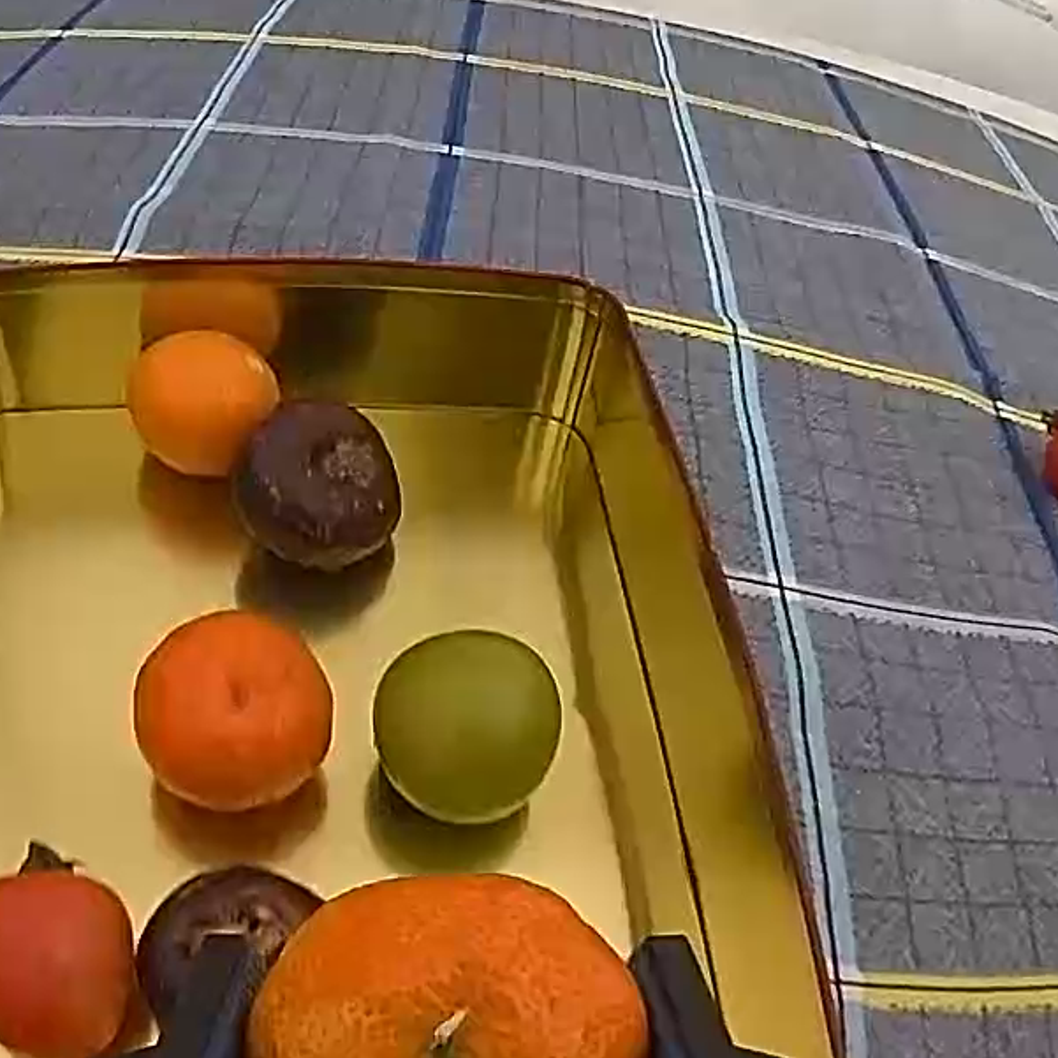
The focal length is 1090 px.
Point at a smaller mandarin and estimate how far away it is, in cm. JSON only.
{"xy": [229, 710], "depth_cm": 19.9}
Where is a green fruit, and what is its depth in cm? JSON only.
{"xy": [463, 726], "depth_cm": 20.4}
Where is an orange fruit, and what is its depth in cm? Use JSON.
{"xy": [201, 400], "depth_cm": 25.0}
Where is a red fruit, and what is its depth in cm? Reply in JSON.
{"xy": [44, 963], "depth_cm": 16.8}
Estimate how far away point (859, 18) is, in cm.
65.8
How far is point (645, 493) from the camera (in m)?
0.243
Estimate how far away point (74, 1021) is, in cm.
16.9
